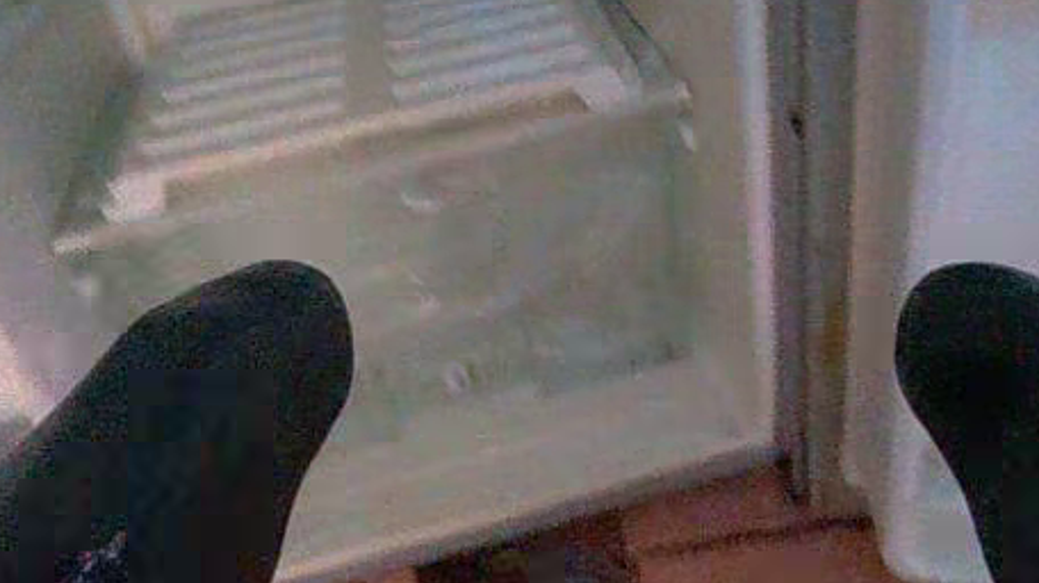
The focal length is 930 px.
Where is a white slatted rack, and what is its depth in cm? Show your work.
Location: (477, 42)
Edge pixels: (128, 128), (603, 17)
Apparent span = sqrt((603 - 128)^2 + (128 - 17)^2) = 488 px
Actual span ≈ 29.5 cm
Depth = focal length * actual span / apparent span = 930 * 29.5 / 488 = 56.2 cm
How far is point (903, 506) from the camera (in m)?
0.445
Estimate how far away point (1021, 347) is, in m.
0.085
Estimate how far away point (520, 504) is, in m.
0.604
